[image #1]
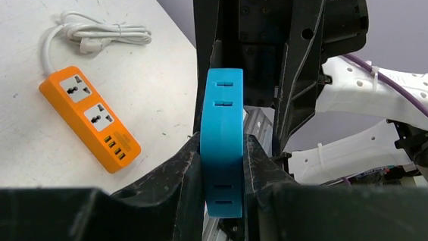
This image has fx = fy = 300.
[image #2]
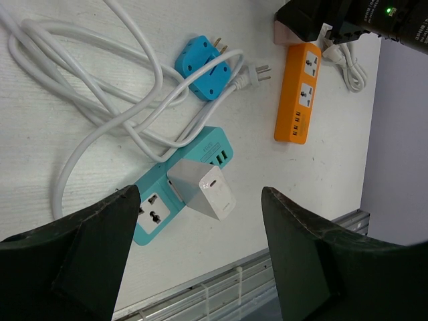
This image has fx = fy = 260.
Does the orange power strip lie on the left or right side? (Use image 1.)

Left.

